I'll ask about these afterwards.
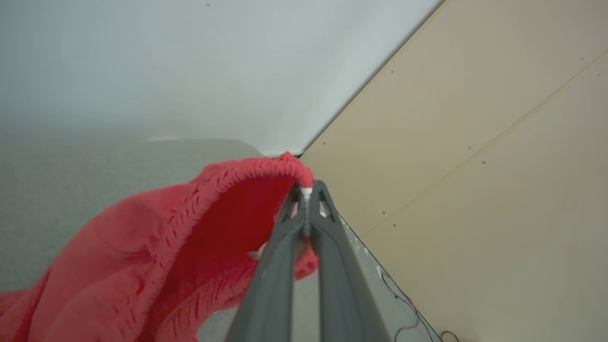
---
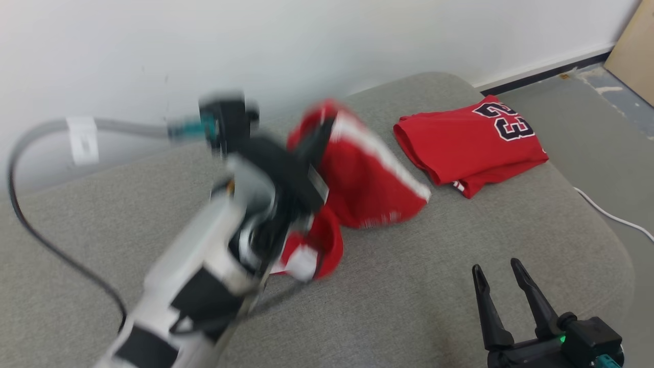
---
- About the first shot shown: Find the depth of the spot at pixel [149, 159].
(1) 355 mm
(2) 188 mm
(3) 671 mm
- (1) 355 mm
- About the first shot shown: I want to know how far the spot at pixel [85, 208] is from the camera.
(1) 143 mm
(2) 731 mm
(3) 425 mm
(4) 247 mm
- (4) 247 mm
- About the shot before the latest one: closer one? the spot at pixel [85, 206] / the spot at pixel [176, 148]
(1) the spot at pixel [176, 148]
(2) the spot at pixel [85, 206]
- (2) the spot at pixel [85, 206]
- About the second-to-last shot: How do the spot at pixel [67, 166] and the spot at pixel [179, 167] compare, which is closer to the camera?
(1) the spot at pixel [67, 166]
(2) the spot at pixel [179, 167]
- (1) the spot at pixel [67, 166]
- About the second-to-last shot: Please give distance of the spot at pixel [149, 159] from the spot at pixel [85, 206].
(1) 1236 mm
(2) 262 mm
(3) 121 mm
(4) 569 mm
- (3) 121 mm
